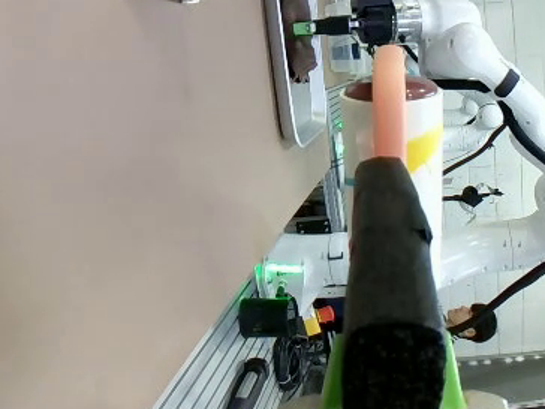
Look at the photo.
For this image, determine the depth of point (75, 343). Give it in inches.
13.5
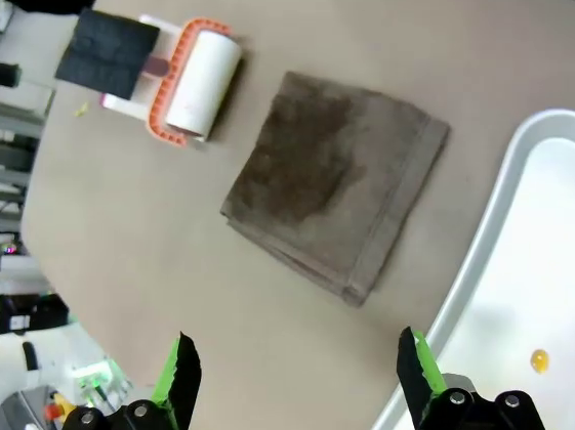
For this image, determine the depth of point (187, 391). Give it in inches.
4.4
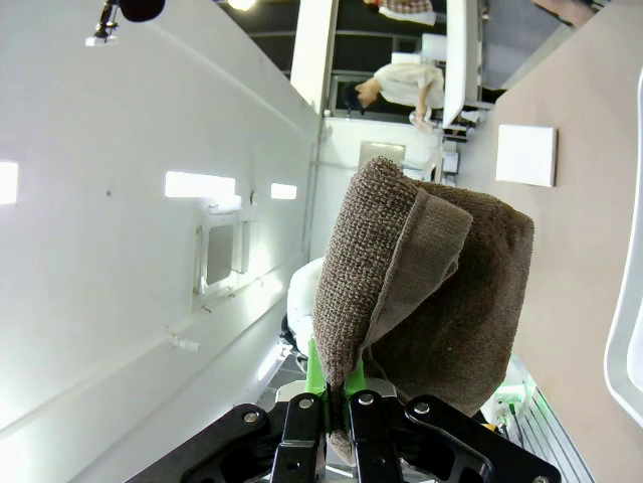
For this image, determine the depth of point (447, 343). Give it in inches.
5.6
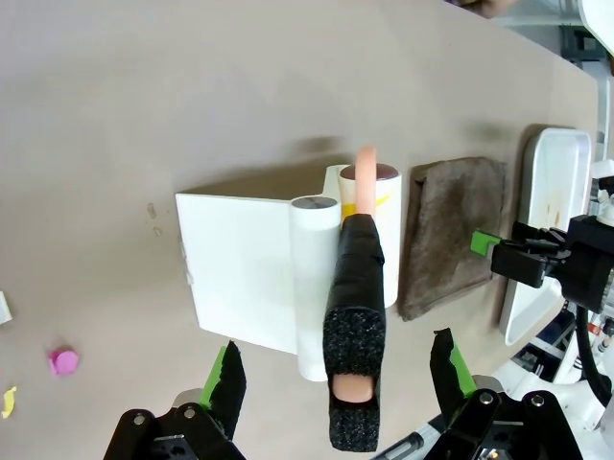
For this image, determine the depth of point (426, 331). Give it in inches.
15.8
